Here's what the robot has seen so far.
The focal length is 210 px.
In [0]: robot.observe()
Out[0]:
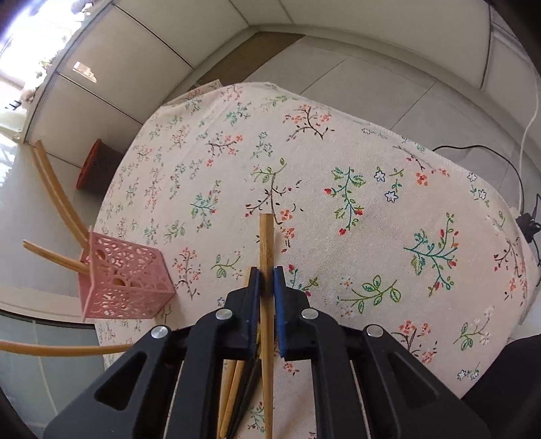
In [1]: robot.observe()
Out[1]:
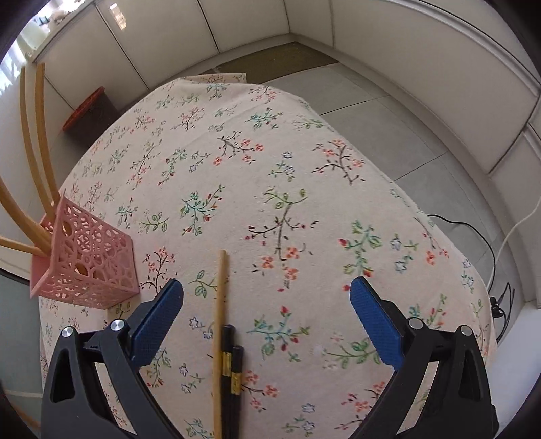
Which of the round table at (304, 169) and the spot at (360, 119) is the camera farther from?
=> The spot at (360, 119)
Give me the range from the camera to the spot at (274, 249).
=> 16.0 cm
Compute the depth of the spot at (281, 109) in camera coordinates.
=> 22.2 cm
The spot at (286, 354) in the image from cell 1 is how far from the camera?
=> 12.8 cm
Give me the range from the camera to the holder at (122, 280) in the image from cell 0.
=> 16.0 cm
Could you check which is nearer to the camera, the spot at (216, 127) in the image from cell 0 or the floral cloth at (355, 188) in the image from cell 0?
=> The floral cloth at (355, 188) in the image from cell 0
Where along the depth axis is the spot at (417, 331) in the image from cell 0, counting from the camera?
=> 10.0 cm
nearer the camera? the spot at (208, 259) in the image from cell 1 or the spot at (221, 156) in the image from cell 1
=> The spot at (208, 259) in the image from cell 1
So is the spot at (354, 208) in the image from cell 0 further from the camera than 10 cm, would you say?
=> Yep
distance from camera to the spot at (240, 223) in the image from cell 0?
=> 19.1 cm
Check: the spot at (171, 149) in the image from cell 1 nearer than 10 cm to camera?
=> Nope
